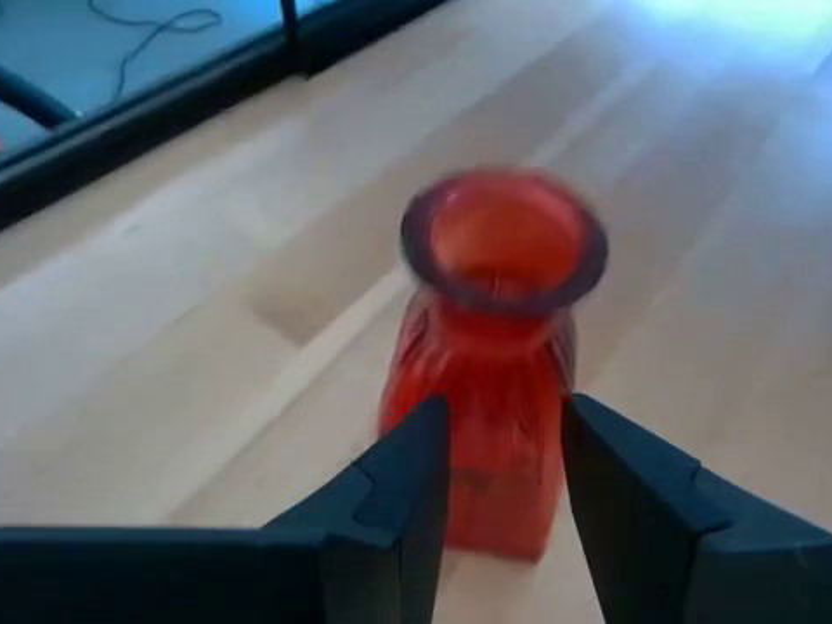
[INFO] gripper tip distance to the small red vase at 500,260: 3 cm
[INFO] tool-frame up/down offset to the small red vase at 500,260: up: 3 cm
